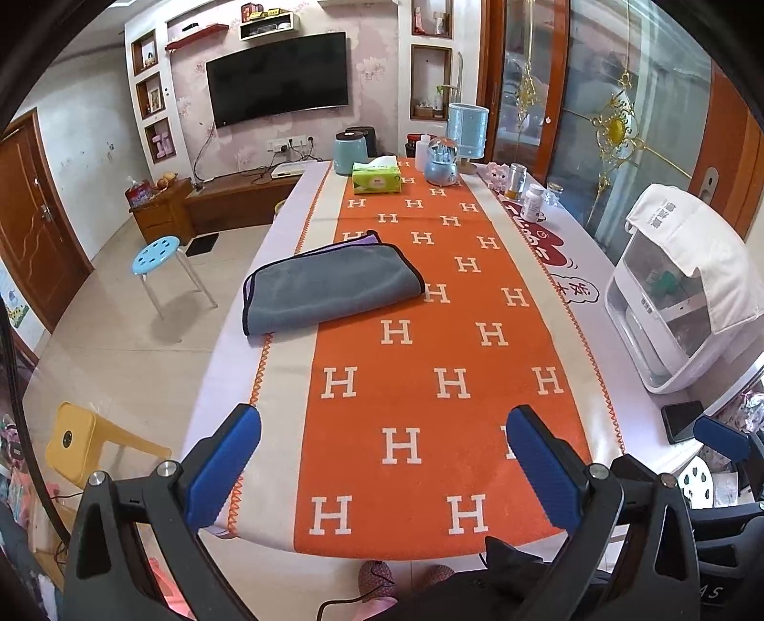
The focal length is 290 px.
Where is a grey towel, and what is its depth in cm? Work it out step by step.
Pixel: (330, 287)
Endpoints: (243, 307), (408, 260)
Size in pixels = √((408 − 243)² + (307 − 260)²) = 172 px
Real size ≈ 30.0 cm
Distance from the camera = focal length × real size / size in pixels = 290 × 30.0 / 172 = 50.6 cm
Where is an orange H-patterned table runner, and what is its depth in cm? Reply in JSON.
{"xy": [430, 382], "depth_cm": 38.1}
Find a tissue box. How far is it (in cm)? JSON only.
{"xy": [377, 177], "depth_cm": 73.0}
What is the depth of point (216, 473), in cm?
7.1
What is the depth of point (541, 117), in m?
0.863
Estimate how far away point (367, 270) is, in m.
0.516
